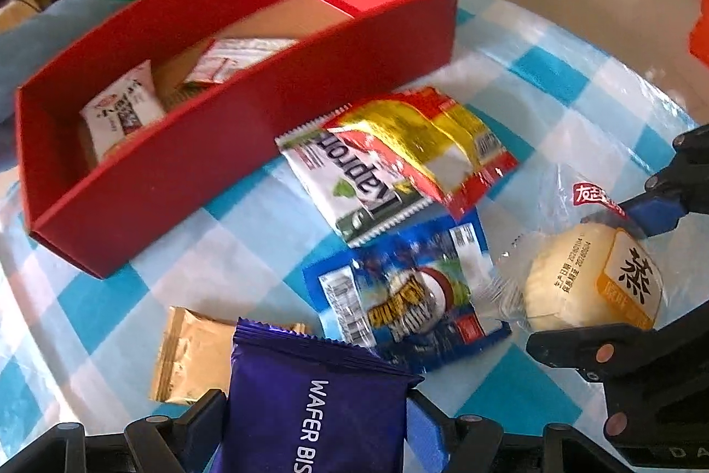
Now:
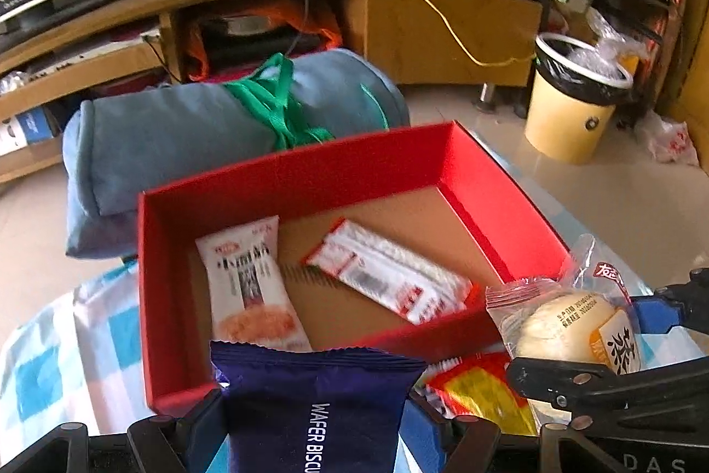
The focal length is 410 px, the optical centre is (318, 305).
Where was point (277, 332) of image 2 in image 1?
hidden
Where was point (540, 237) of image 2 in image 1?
out of view
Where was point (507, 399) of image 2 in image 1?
[412, 114]
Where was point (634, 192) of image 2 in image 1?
out of view
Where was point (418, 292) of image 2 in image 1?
hidden
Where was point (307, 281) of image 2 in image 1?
[186, 99]
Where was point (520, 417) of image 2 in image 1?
[434, 128]
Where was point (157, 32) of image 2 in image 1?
out of view
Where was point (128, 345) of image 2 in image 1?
hidden
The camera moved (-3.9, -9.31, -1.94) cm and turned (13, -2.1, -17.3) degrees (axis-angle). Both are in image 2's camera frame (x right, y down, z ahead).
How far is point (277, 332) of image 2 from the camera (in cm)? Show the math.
Match in image 1: hidden, so can't triangulate
Estimated depth ≈ 27.5 cm
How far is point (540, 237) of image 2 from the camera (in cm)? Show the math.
Match in image 1: out of view, so can't triangulate
Estimated depth ≈ 26.7 cm
